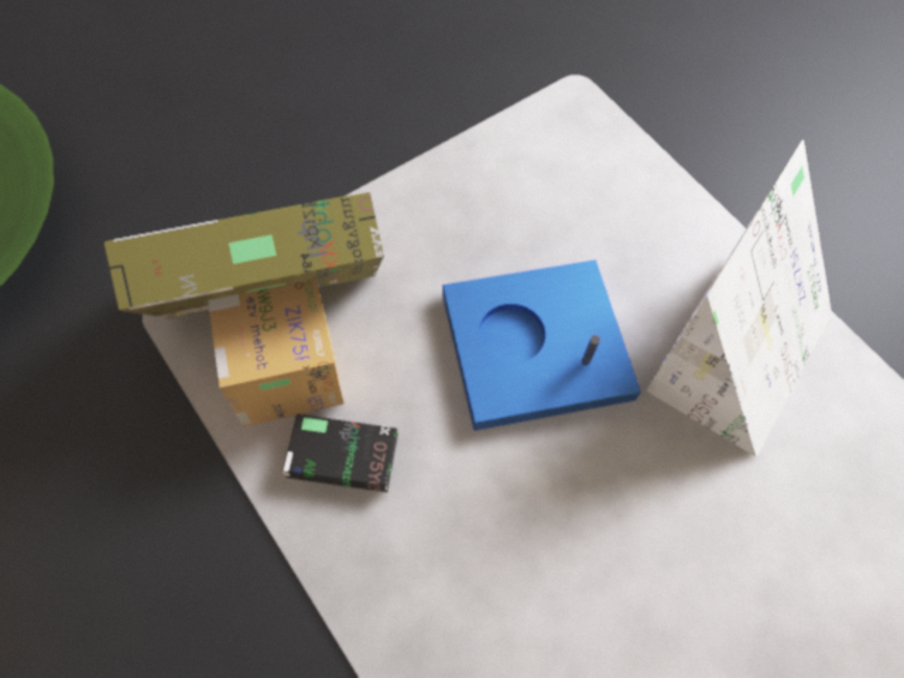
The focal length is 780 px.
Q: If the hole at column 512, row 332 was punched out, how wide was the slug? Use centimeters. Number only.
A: 3.9
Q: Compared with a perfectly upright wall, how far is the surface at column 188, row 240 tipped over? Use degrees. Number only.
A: 63
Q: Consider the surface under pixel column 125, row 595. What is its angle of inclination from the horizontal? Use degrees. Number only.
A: 0
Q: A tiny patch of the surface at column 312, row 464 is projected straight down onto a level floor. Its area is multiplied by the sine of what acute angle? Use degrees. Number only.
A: 90
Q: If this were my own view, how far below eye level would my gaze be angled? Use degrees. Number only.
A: 63
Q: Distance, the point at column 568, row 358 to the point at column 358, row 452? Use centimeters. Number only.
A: 13.0
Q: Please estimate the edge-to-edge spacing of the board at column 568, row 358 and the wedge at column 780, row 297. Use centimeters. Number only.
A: 0.8
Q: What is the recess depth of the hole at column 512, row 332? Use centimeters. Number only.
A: 0.8
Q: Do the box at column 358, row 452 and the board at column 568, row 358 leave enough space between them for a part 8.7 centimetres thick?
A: No.
